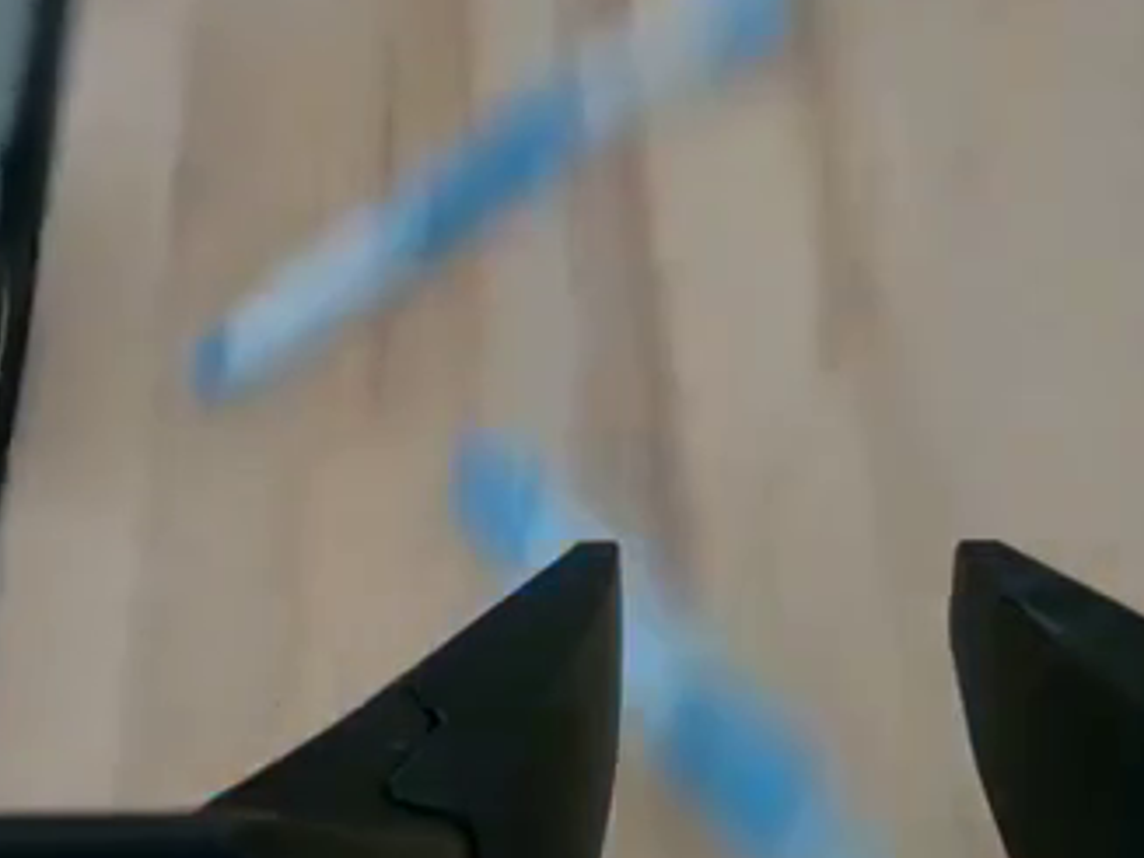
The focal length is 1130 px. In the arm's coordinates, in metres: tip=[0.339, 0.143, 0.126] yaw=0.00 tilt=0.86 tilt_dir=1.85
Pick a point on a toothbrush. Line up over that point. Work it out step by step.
Toothbrush: pixel (715, 33)
Spot straight below the gripper: (933, 761)
Error right in the picture ≈ -0.037 m
Error up in the picture ≈ 0.181 m
Picture right, in the arm's axes = (cos(yaw), sin(yaw)) = (cos(0.00), sin(0.00)) = (1.000, 0.000)
Picture up, in the arm's axes = (-sin(yaw), cos(yaw)) = (0.000, 1.000)
Move = error right * picture right + error up * picture up = -0.037 * (1.000, 0.000) + 0.181 * (0.000, 1.000) = (-0.037, 0.181) m
New position = tip + move = (0.339, 0.143) + (-0.037, 0.181) = (0.302, 0.324) m
Length of the move = sqrt((-0.037)^2 + 0.181^2) = 0.185 m
Lined up to begin with (within 0.02 m)? 0.185 >= 0.02, so no
